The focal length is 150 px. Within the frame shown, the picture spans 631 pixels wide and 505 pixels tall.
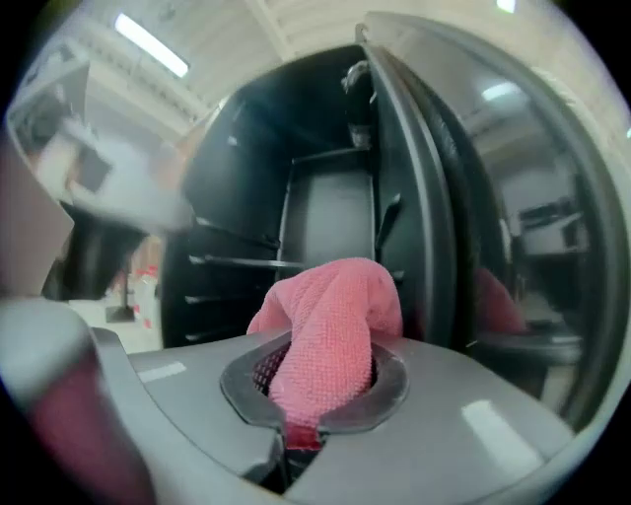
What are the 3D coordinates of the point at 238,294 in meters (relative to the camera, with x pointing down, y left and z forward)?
(0.104, 0.182, 0.310)

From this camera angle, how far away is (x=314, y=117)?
1.066ft

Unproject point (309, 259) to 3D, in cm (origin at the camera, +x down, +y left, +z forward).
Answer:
(3.0, 2.4, 41.4)

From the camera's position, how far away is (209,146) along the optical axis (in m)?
0.218

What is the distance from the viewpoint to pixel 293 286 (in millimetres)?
99

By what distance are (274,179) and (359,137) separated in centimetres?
26.4

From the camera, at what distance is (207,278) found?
9.50 inches

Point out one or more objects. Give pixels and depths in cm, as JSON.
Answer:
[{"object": "back wall", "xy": [330, 222], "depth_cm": 41.4}]

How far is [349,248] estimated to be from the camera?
38.4 centimetres

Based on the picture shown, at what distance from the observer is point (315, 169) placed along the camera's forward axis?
0.460m

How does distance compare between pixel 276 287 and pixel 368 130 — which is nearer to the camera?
pixel 276 287

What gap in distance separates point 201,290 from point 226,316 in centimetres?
8.5

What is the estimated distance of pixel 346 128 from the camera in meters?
0.346

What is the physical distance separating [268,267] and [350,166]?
1.287 ft

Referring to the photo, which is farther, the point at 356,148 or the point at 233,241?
the point at 356,148

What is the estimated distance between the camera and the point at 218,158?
0.794 ft

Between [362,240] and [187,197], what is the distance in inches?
15.14
